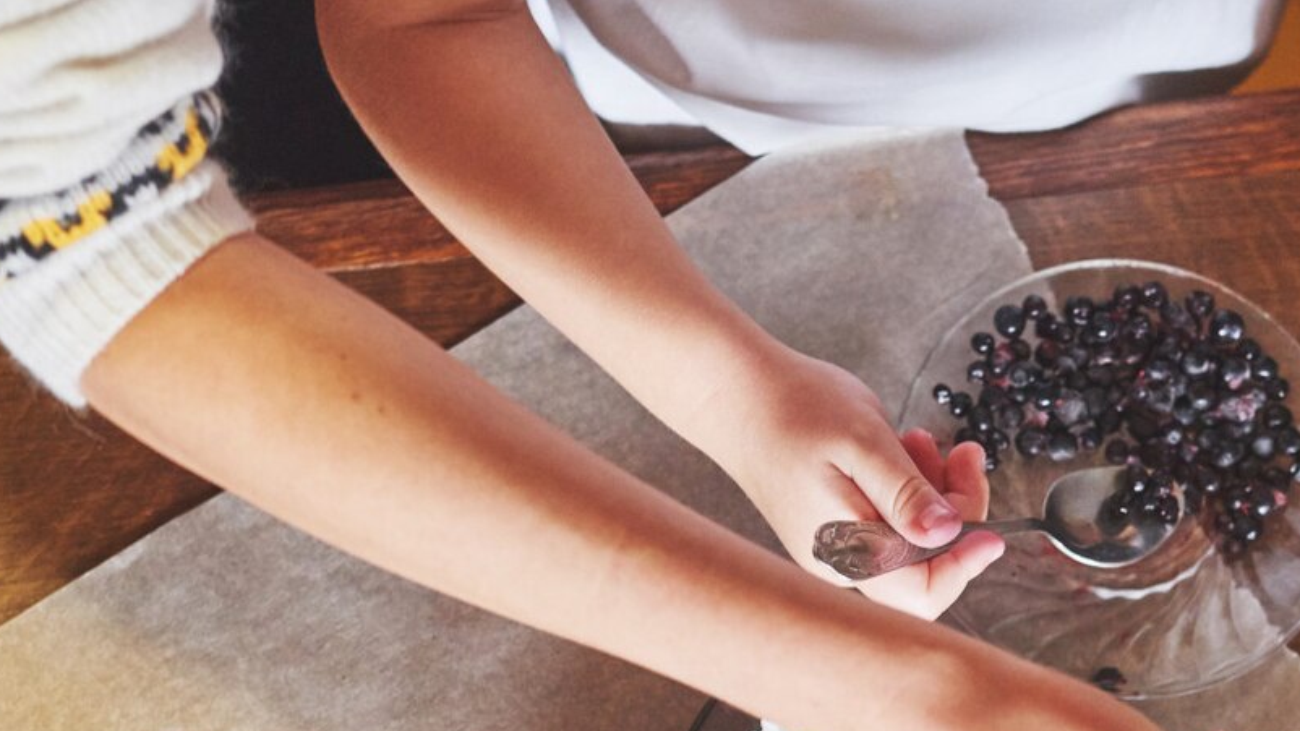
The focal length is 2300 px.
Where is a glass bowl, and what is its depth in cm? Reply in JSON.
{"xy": [1188, 569], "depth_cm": 62.0}
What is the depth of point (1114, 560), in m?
0.610
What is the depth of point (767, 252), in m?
0.662
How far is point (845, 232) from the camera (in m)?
0.663
